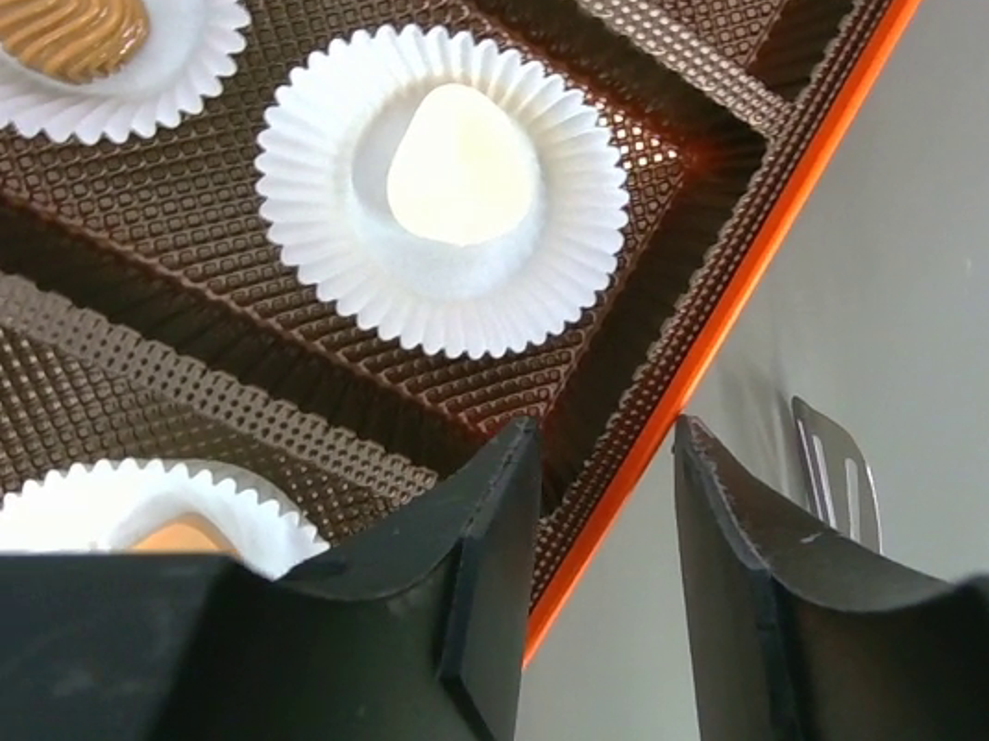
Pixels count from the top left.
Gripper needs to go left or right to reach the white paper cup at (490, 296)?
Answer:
For the white paper cup at (490, 296), it's left.
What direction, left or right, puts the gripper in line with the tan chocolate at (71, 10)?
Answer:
Left, judging by the image.
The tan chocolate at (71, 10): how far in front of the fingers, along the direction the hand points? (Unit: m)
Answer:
I'd say 0.054 m.
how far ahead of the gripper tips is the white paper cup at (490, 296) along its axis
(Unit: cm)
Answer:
About 3.3 cm, forward only.
